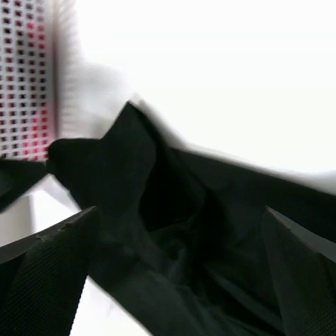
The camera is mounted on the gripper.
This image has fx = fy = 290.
Operator: Fingertips to the basket located at (14, 74), what's the distance? I need it in cm. Tell me briefly.
Robot: From the fingertips, the distance to the basket located at (14, 74) comes to 32.5 centimeters.
